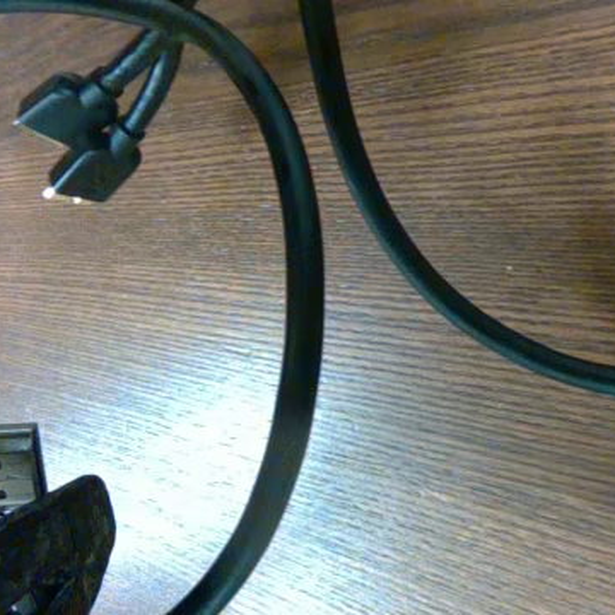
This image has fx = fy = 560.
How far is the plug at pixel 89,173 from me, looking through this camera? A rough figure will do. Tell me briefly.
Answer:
6 in from the camera.
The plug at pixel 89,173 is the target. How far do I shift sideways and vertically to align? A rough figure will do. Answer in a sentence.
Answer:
Shift 3 in left and 2 in up.
